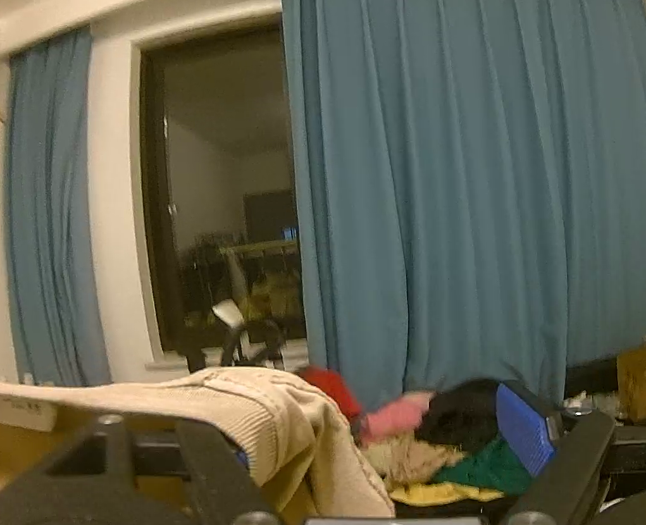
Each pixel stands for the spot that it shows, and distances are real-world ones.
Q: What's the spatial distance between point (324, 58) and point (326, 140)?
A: Roughly 1.1 ft.
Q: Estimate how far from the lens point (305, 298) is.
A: Roughly 5.7 ft.
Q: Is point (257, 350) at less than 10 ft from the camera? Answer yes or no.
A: Yes.
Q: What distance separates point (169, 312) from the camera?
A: Roughly 6.7 ft.
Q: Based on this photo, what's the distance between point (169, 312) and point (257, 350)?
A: Roughly 2.8 ft.
